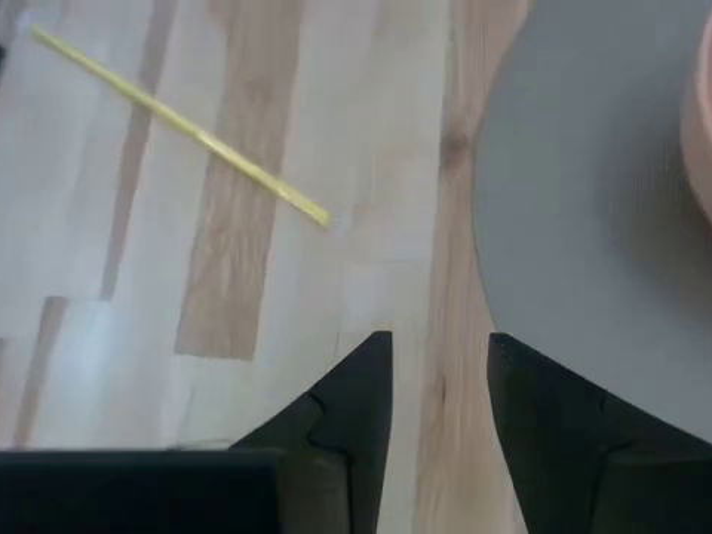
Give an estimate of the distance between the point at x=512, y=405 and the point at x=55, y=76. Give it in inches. 14.7
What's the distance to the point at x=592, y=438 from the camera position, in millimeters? 58
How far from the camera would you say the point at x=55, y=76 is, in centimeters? 33.7
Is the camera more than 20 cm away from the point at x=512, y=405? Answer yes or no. No
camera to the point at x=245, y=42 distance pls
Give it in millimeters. 302
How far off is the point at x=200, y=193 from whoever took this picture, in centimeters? 28.2
